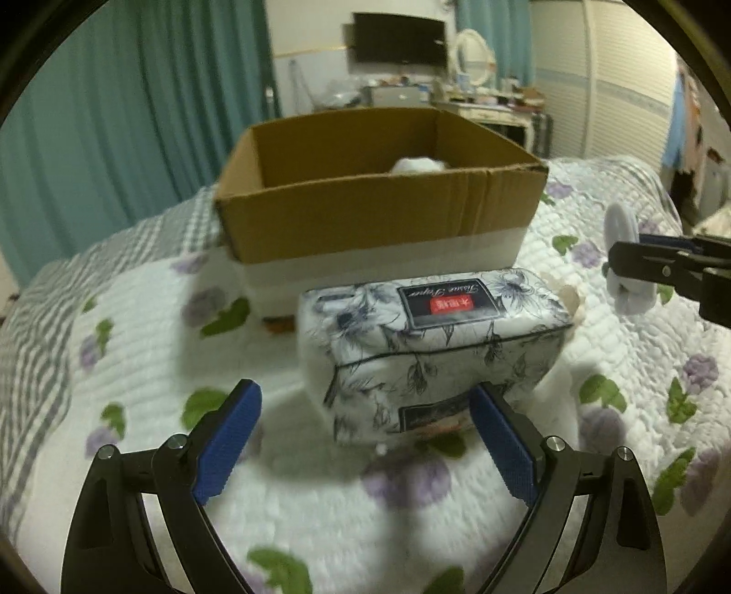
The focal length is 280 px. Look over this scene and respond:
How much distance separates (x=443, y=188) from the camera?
0.137m

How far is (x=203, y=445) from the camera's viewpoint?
0.067 metres

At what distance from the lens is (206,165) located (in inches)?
63.46

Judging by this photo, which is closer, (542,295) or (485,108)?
(542,295)

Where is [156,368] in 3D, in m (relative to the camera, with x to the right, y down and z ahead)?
(-0.167, 0.050, 0.179)

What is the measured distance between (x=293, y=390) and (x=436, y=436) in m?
0.094

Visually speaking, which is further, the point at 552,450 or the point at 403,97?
the point at 403,97

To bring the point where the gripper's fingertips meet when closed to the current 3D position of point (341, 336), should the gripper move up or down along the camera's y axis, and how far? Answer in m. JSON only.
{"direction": "up", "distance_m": 0.025}

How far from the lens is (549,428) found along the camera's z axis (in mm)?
133

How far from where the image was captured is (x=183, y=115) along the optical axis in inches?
51.08

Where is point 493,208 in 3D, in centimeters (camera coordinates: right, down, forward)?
(8.3, -6.3, 15.7)

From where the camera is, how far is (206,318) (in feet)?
0.687

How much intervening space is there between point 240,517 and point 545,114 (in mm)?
2656

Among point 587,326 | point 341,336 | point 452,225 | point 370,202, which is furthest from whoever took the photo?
point 587,326

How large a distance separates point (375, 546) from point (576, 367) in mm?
177

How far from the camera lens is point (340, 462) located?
0.141 metres

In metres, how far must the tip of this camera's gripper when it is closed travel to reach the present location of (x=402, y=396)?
0.031

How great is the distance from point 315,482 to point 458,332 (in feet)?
0.371

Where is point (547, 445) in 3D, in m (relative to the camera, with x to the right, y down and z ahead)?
(0.055, 0.042, 0.064)

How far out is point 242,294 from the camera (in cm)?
22.5

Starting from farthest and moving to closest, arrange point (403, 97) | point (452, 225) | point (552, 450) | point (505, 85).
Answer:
point (505, 85), point (403, 97), point (452, 225), point (552, 450)

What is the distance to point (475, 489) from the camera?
0.395ft

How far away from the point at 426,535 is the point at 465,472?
0.041m

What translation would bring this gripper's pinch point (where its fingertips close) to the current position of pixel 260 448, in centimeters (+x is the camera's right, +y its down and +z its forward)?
(-6.2, 5.1, 1.7)

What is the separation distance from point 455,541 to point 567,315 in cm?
12.3

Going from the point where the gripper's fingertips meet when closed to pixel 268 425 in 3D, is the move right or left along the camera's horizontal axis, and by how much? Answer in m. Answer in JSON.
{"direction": "left", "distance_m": 0.059}

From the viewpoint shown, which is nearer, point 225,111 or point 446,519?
point 446,519
